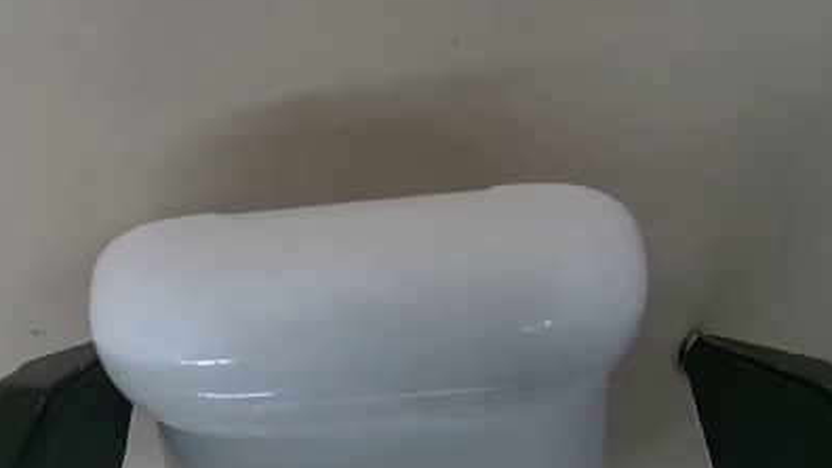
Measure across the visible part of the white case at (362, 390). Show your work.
Actual size ≈ 4.5 cm
Opposite edges: (146, 411), (616, 366)
Apparent size = √((616 - 146)² + (411 - 366)²) = 472 px
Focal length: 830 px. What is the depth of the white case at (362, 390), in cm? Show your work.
Distance from the camera = focal length × actual size / apparent size = 830 × 4.5 / 472 = 7.9 cm
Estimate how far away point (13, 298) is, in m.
0.099
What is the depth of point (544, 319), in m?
0.071
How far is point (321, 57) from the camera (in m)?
0.087
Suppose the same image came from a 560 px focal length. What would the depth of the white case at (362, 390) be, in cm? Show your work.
Distance from the camera = focal length × actual size / apparent size = 560 × 4.5 / 472 = 5.3 cm
